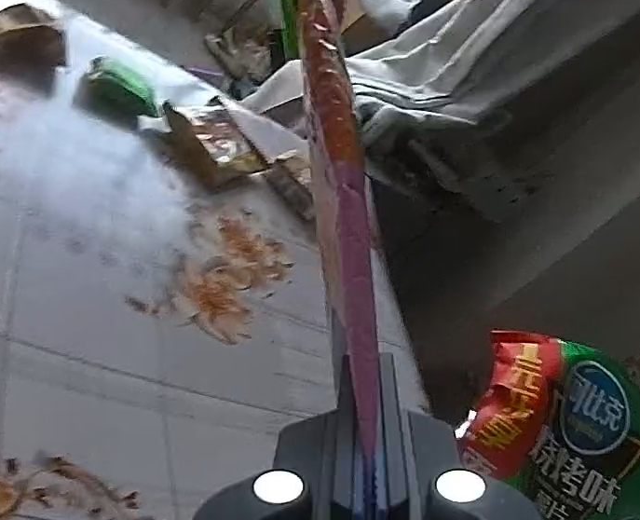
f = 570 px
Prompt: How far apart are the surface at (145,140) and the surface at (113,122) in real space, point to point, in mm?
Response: ~36 millimetres

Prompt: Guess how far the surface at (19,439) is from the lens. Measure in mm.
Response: ~250 millimetres

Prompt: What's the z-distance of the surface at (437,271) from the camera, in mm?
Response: ~1513 millimetres

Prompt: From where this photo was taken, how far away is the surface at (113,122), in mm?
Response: ~470 millimetres

